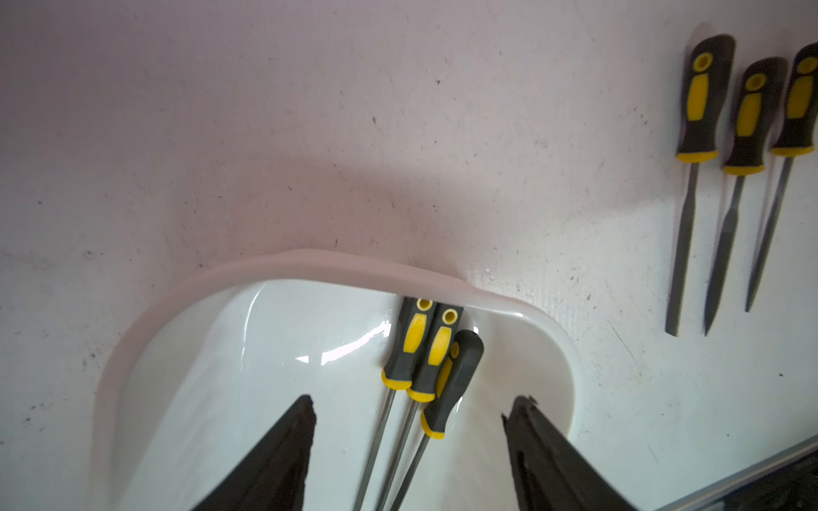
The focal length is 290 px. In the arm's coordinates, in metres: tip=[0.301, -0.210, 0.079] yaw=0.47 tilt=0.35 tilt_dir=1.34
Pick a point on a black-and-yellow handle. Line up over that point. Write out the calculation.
Black-and-yellow handle: pixel (708, 66)
Spot straight below the gripper: (383, 323)
Offset right in the picture ≈ 0.179 m
Offset up in the picture ≈ 0.130 m
Picture right, in the arm's axes = (cos(yaw), sin(yaw)) = (cos(0.47), sin(0.47)) = (0.892, 0.453)
Picture up, in the arm's axes = (-sin(yaw), cos(yaw)) = (-0.453, 0.892)
Move = offset right · picture right + offset up · picture up = 0.179 · (0.892, 0.453) + 0.130 · (-0.453, 0.892) = (0.101, 0.197) m
Goal = tip + move = (0.301, -0.210) + (0.101, 0.197) = (0.402, -0.013) m
Distance to move = √(0.101² + 0.197²) = 0.221 m
Lined up already (within 0.02 m)? 0.221 ≥ 0.02, so no
